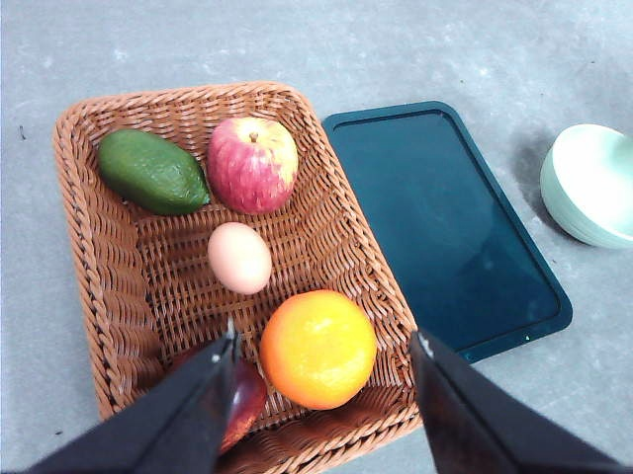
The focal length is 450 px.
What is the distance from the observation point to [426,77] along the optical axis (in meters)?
0.54

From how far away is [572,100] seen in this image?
57.4 centimetres

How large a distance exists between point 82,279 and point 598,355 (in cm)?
42.0

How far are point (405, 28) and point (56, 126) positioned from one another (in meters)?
0.43

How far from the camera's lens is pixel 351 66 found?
1.695ft

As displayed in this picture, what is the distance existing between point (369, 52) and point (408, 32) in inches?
2.94

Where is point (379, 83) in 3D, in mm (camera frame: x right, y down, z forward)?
(57, -175, 513)

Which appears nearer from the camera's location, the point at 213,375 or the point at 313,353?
the point at 213,375

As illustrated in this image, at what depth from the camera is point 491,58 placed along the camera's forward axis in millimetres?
579

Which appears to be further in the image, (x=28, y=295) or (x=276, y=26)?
(x=276, y=26)

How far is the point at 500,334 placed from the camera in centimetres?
39.0

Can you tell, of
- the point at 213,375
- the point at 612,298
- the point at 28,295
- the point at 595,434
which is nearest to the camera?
the point at 213,375

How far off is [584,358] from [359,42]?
41.4cm

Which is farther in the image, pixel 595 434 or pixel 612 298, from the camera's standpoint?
pixel 612 298

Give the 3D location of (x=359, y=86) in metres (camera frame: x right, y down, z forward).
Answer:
(0.034, -0.168, 0.504)

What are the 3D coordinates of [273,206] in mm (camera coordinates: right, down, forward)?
(-44, -23, 357)

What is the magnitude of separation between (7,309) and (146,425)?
30.9cm

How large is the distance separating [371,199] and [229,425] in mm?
244

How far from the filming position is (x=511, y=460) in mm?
71

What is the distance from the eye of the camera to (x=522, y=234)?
17.55 inches

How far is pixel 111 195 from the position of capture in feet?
1.14

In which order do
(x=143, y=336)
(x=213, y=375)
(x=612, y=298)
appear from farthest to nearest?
(x=612, y=298) > (x=143, y=336) > (x=213, y=375)

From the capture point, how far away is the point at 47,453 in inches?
11.18
